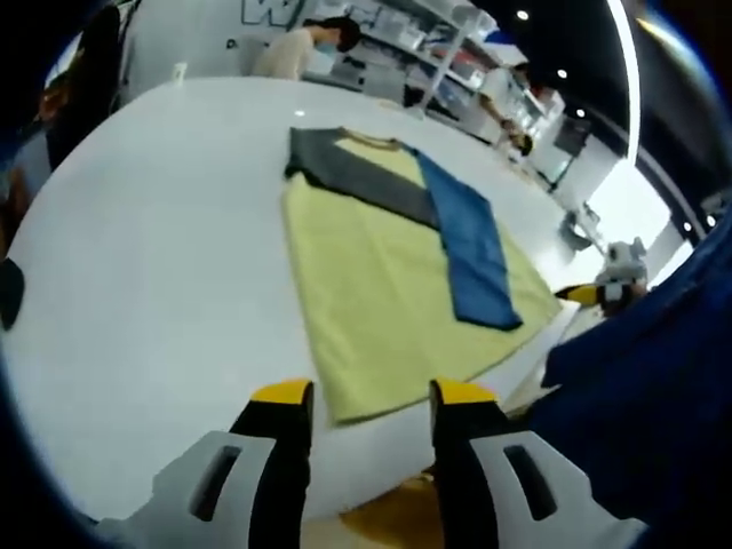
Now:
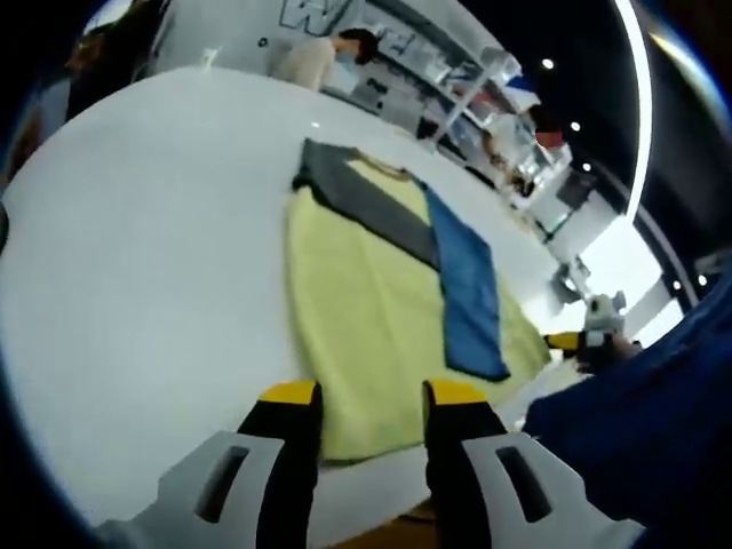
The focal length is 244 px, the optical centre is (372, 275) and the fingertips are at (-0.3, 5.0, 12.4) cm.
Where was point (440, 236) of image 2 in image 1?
[437, 197]
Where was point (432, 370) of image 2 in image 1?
[442, 325]
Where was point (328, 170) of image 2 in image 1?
[318, 154]
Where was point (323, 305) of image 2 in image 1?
[327, 279]
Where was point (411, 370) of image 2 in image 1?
[420, 326]
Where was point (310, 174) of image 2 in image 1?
[300, 161]
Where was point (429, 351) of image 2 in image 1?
[437, 308]
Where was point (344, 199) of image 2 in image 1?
[337, 178]
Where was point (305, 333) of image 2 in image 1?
[313, 305]
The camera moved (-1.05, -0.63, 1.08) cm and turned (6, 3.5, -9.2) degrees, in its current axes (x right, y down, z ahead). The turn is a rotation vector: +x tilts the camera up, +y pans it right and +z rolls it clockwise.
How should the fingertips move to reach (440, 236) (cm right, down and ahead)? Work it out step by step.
Same point in image 1: (437, 197)
Lens distortion: too large to triangulate
Estimated depth: about 34.7 cm
Right of the camera: about 10.1 cm
Down from the camera: about -5.7 cm
Offset = (right, down, depth) - fingertips = (10.1, -5.7, 34.7) - (-0.3, 5.0, 12.4) = (10.4, -10.7, 22.3) cm
Between the fingers? no
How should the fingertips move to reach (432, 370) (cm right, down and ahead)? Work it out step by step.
Same point in image 1: (442, 325)
Lens distortion: too large to triangulate
Estimated depth: about 17.9 cm
Right of the camera: about 4.8 cm
Down from the camera: about 7.5 cm
Offset = (right, down, depth) - fingertips = (4.8, 7.5, 17.9) - (-0.3, 5.0, 12.4) = (5.1, 2.5, 5.5) cm
Between the fingers? no
